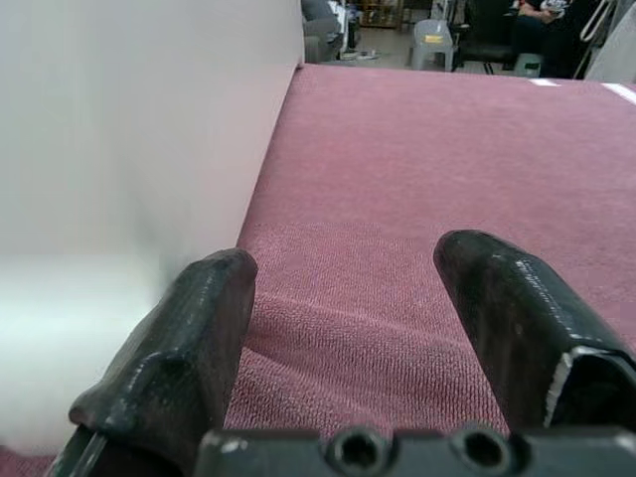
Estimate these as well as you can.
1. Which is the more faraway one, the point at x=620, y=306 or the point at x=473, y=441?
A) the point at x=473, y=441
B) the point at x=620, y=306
B)
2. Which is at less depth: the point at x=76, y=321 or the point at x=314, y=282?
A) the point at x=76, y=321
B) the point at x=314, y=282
A)
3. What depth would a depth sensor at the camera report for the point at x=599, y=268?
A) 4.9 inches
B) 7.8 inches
B)
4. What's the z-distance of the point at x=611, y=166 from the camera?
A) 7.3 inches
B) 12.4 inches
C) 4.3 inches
B)
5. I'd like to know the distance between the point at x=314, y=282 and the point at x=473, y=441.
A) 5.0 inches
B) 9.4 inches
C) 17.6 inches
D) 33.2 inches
A)
